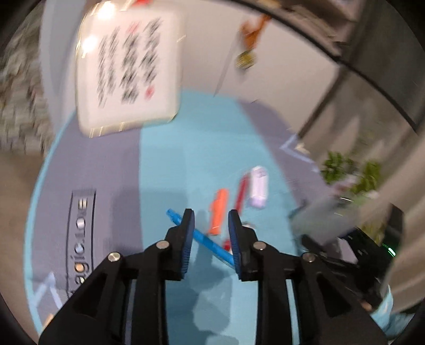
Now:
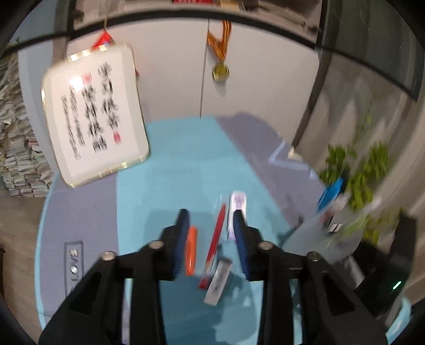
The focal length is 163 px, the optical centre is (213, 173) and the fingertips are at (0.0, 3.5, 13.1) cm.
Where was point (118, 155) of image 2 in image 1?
[145, 110]
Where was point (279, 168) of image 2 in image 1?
[289, 156]
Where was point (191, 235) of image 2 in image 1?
[217, 196]
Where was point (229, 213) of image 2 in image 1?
[250, 183]
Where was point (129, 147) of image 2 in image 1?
[158, 105]
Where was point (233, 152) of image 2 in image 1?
[252, 133]
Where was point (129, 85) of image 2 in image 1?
[174, 47]
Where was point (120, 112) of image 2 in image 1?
[159, 70]
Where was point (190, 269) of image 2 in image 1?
[215, 228]
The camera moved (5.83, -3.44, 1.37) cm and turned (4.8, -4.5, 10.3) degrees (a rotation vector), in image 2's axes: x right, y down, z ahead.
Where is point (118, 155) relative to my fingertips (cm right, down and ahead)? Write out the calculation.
In image 1: (145, 110)
Lens distortion: too large to triangulate
Estimated depth ≈ 26.4 cm
Right of the camera ≈ -17.4 cm
Down from the camera ≈ -3.3 cm
From the fingertips = (right, down, depth) − fingertips = (-17.4, -3.3, 26.4) − (0.0, 3.5, 13.1) = (-17.4, -6.8, 13.3) cm
Between the fingers? no
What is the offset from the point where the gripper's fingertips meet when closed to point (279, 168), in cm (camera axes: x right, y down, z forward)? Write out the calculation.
In image 1: (289, 156)
Lens distortion: too large to triangulate
Estimated depth ≈ 32.4 cm
Right of the camera ≈ 13.9 cm
Down from the camera ≈ -1.1 cm
From the fingertips = (right, down, depth) − fingertips = (13.9, -1.1, 32.4) − (0.0, 3.5, 13.1) = (13.9, -4.6, 19.3) cm
Between the fingers? no
